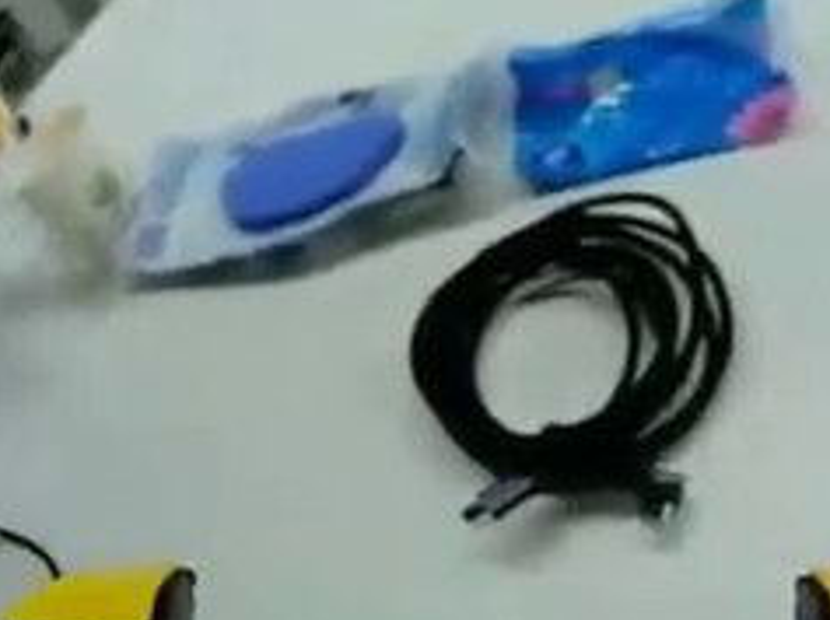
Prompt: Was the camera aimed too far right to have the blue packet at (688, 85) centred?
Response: no

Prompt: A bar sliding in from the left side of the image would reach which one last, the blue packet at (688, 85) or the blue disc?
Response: the blue packet

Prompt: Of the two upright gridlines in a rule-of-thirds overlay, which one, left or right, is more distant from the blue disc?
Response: right

